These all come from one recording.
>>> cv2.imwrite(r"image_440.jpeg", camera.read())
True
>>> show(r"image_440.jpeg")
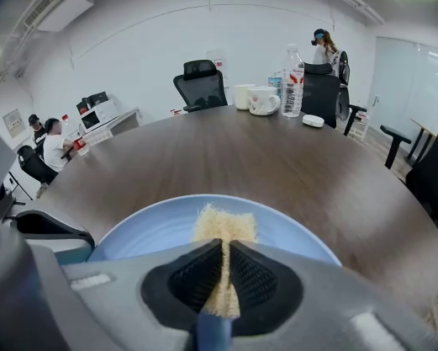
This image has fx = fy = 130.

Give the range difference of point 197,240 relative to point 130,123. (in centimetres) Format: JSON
{"answer_cm": -180.6}
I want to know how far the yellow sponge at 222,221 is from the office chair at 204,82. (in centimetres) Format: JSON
{"answer_cm": 150.2}
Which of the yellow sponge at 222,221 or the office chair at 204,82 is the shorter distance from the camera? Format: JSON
{"answer": "yellow sponge"}
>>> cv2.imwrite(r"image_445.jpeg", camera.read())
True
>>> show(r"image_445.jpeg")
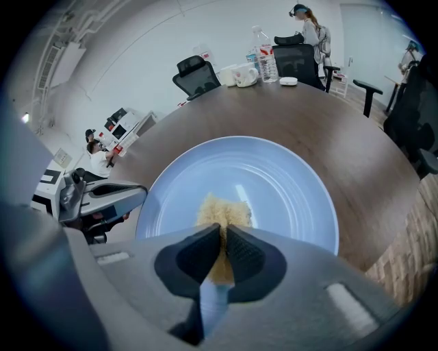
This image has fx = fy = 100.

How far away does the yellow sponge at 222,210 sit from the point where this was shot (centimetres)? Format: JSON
{"answer_cm": 12.8}
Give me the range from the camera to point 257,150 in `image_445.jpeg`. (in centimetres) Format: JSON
{"answer_cm": 13.8}
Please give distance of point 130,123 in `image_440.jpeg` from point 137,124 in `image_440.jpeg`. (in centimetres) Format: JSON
{"answer_cm": 27.4}
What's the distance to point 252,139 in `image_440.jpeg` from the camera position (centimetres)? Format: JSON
{"answer_cm": 28.9}
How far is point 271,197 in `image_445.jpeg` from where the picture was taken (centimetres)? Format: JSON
{"answer_cm": 11.5}
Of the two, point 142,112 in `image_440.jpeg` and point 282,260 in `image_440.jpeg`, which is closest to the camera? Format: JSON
{"answer": "point 282,260 in `image_440.jpeg`"}
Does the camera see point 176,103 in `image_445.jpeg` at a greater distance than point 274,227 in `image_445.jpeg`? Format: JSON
{"answer": true}
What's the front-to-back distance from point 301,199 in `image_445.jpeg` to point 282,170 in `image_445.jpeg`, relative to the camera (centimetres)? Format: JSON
{"answer_cm": 2.4}
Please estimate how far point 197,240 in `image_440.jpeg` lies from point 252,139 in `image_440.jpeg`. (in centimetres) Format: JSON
{"answer_cm": 24.8}
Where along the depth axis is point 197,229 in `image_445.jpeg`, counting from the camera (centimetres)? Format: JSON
{"answer_cm": 9.6}
